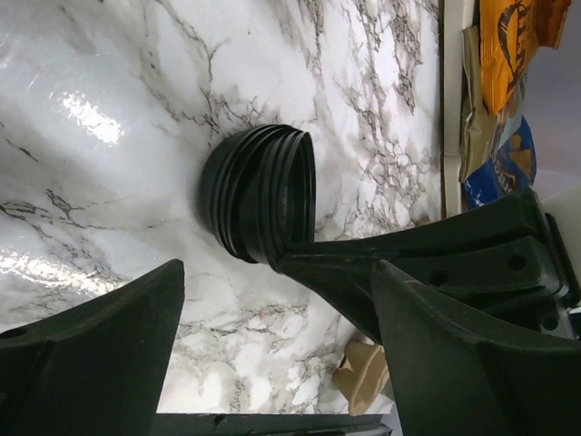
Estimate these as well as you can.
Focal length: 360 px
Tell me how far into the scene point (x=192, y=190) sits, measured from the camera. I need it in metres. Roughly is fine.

0.22

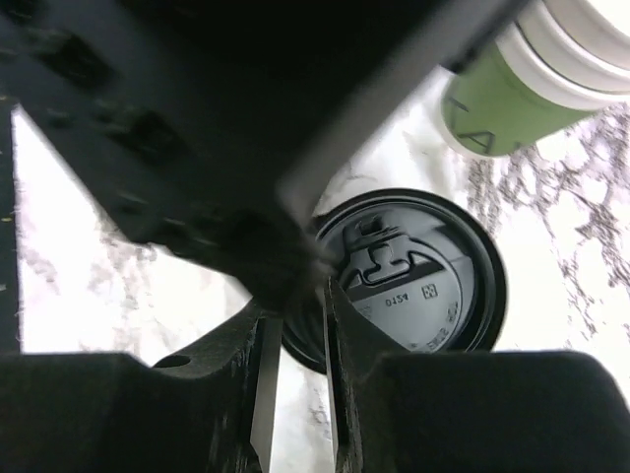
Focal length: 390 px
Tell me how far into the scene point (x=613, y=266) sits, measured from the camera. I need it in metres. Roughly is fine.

0.26

